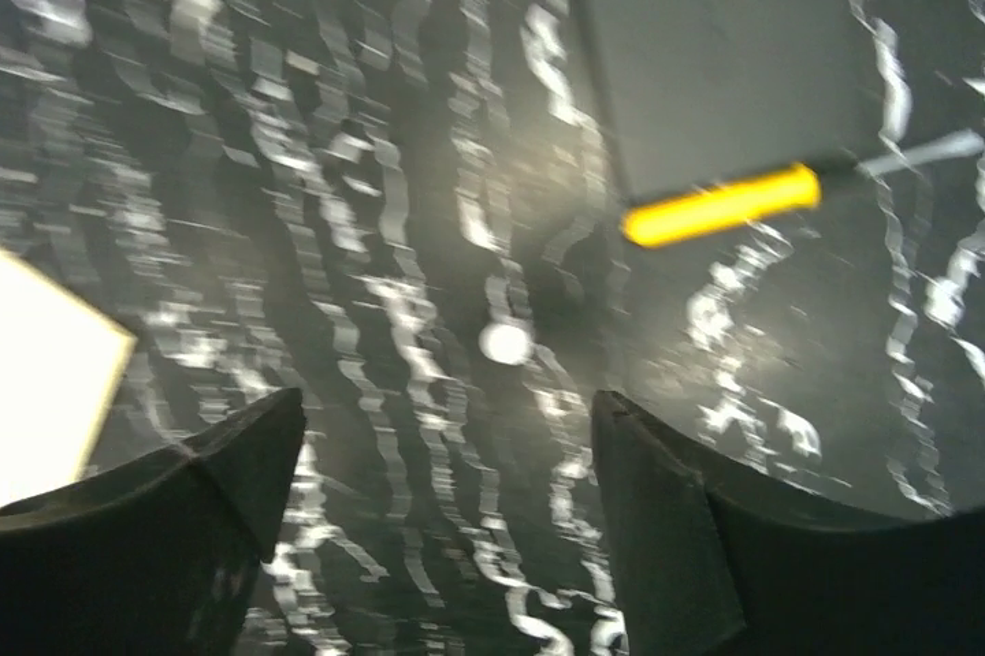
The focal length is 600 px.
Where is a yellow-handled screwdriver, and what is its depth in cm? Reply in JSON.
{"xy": [692, 215], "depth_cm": 27.4}
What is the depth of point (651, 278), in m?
0.298
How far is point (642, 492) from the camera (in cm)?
10.4
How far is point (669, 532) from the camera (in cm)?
9.1
